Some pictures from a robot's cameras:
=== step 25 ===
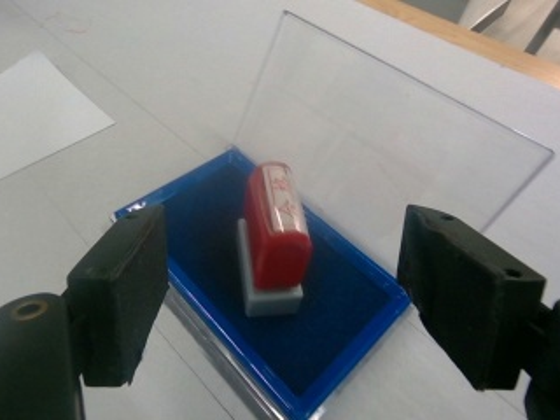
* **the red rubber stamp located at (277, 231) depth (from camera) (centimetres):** 14.6
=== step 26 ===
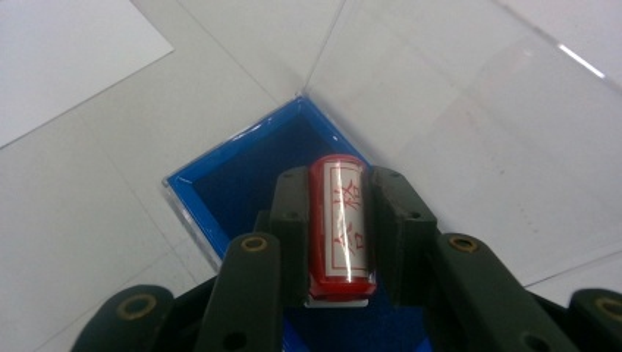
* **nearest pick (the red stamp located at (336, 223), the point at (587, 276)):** red stamp located at (336, 223)
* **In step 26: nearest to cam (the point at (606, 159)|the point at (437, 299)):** point at (437, 299)
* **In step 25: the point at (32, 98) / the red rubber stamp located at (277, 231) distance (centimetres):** 23.1
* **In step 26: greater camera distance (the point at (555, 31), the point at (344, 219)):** point at (555, 31)
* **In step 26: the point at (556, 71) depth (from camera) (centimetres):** 21.2
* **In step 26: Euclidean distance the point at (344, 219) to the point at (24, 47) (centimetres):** 22.7
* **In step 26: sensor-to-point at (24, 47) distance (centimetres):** 19.3
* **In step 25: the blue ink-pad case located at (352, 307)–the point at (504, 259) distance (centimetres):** 10.9
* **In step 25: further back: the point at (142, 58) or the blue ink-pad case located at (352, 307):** point at (142, 58)
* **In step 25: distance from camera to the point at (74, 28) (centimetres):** 33.5
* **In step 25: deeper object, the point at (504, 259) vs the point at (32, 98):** point at (32, 98)
